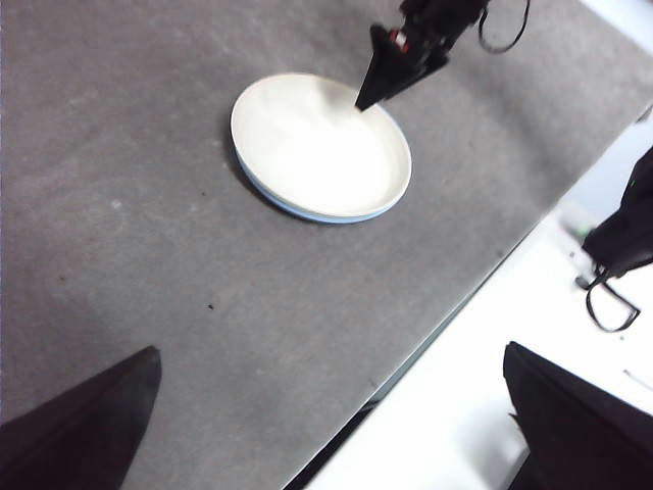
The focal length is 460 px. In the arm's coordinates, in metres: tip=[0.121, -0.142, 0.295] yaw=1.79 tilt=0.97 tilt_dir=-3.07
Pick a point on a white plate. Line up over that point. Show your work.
White plate: at (328, 160)
Where the gripper would land: (260, 488)
Gap right in the image: about 0.045 m
Gap up in the image: about 0.324 m
Image right, in the arm's axes = (cos(yaw), sin(yaw)) = (cos(1.79), sin(1.79)) = (-0.217, 0.976)
Image up, in the arm's axes = (-sin(yaw), cos(yaw)) = (-0.976, -0.217)
Move = gap right * image right + gap up * image up = 0.045 * (-0.217, 0.976) + 0.324 * (-0.976, -0.217) = (-0.326, -0.026) m
New position = tip + move = (0.121, -0.142) + (-0.326, -0.026) = (-0.205, -0.168) m
Length of the move = sqrt((-0.326)^2 + (-0.026)^2) = 0.327 m
Lined up before the move (within 0.02 m)? 0.327 >= 0.02, so no
